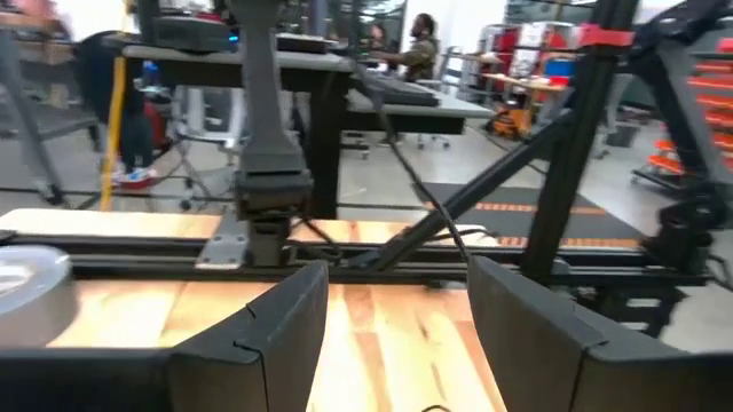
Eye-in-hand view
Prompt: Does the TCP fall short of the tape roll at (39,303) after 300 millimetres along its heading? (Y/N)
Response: N

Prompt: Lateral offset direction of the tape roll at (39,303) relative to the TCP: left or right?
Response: It's left for the tape roll at (39,303).

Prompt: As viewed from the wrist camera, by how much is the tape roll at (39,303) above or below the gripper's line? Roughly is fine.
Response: Target offset 138 millimetres down.

